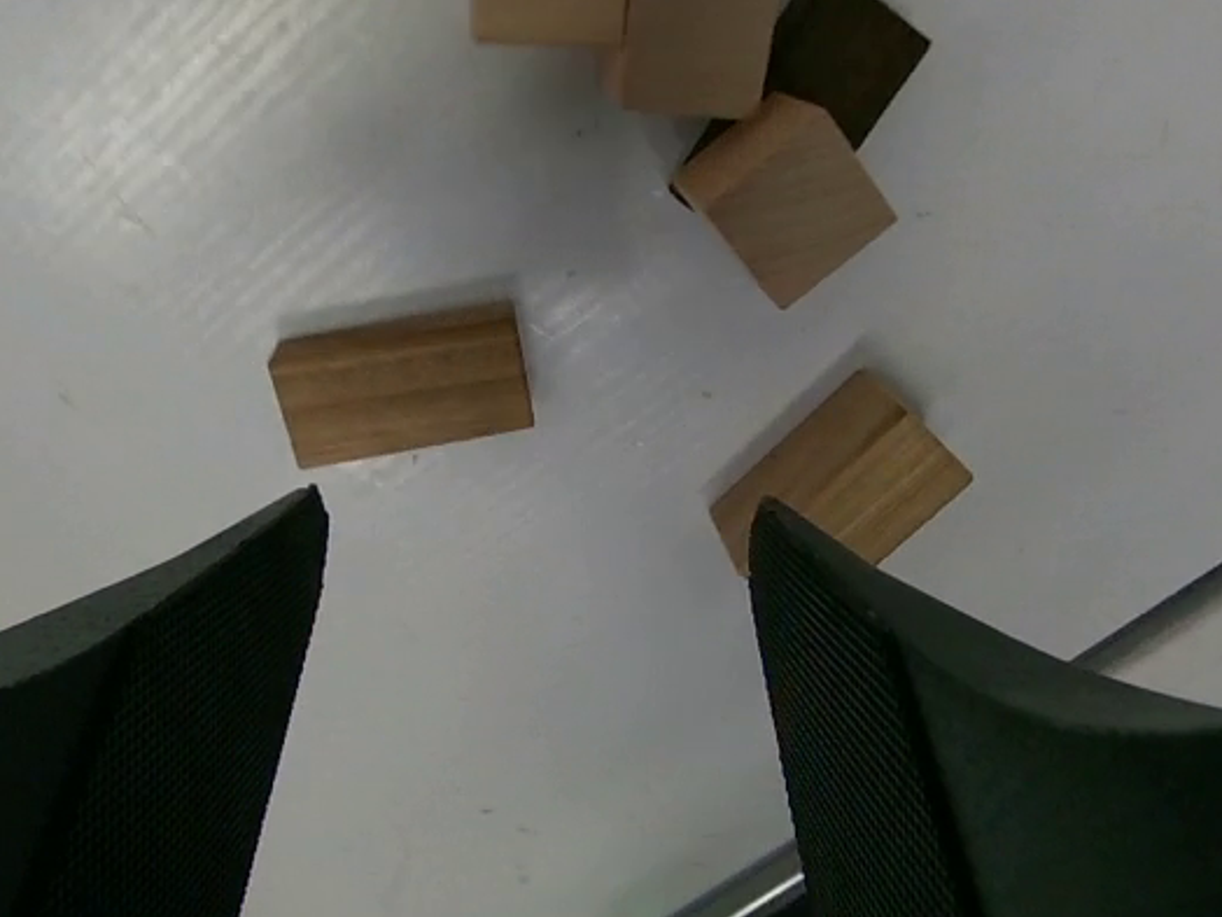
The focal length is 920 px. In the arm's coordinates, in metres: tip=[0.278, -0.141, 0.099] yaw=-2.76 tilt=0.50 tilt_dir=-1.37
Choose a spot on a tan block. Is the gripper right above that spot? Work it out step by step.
Tan block: pixel (399, 383)
Where the gripper would land: (514, 347)
Gap right in the image ~ -0.028 m
Gap up in the image ~ -0.008 m
Image right, in the arm's axes = (cos(yaw), sin(yaw)) = (cos(-2.76), sin(-2.76)) = (-0.928, -0.372)
Image up, in the arm's axes = (-sin(yaw), cos(yaw)) = (0.372, -0.928)
Move = gap right * image right + gap up * image up = -0.028 * (-0.928, -0.372) + (-0.008) * (0.372, -0.928) = (0.023, 0.018) m
New position = tip + move = (0.278, -0.141) + (0.023, 0.018) = (0.301, -0.123) m
Length of the move = sqrt(0.023**2 + 0.018**2) = 0.029 m
Lined up (within 0.02 m)? 0.029 >= 0.02, so no
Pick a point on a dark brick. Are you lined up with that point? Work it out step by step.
Dark brick: pixel (840, 52)
Where the gripper would land: (514, 347)
Gap right in the image ~ 0.070 m
Gap up in the image ~ 0.068 m
Image right, in the arm's axes = (cos(yaw), sin(yaw)) = (cos(-2.76), sin(-2.76)) = (-0.928, -0.372)
Image up, in the arm's axes = (-sin(yaw), cos(yaw)) = (0.372, -0.928)
Move = gap right * image right + gap up * image up = 0.070 * (-0.928, -0.372) + 0.068 * (0.372, -0.928) = (-0.040, -0.089) m
New position = tip + move = (0.278, -0.141) + (-0.040, -0.089) = (0.238, -0.230) m
Length of the move = sqrt((-0.040)**2 + (-0.089)**2) = 0.098 m
Lined up (within 0.02 m)? 0.098 >= 0.02, so no
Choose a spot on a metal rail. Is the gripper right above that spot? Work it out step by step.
Metal rail: pixel (1204, 586)
Where the gripper would land: (514, 347)
Gap right in the image ~ 0.225 m
Gap up in the image ~ -0.096 m
Image right, in the arm's axes = (cos(yaw), sin(yaw)) = (cos(-2.76), sin(-2.76)) = (-0.928, -0.372)
Image up, in the arm's axes = (-sin(yaw), cos(yaw)) = (0.372, -0.928)
Move = gap right * image right + gap up * image up = 0.225 * (-0.928, -0.372) + (-0.096) * (0.372, -0.928) = (-0.245, 0.005) m
New position = tip + move = (0.278, -0.141) + (-0.245, 0.005) = (0.033, -0.136) m
Length of the move = sqrt((-0.245)**2 + 0.005**2) = 0.245 m
Lined up (within 0.02 m)? 0.245 >= 0.02, so no
